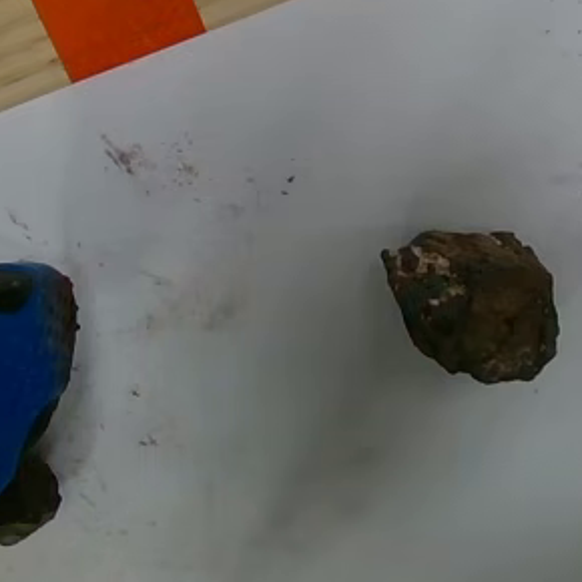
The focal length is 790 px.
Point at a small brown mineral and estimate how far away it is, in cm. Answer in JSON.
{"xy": [474, 292], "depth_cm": 10.4}
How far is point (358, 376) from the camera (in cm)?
12.9
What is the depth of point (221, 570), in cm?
15.0
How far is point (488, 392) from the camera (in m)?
0.131
